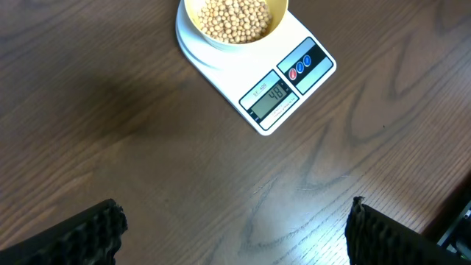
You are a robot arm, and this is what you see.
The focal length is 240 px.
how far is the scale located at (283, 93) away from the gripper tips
25.8 cm
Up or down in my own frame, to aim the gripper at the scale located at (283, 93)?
down
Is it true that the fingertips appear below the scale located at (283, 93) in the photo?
yes
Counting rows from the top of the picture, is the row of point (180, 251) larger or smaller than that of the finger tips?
larger
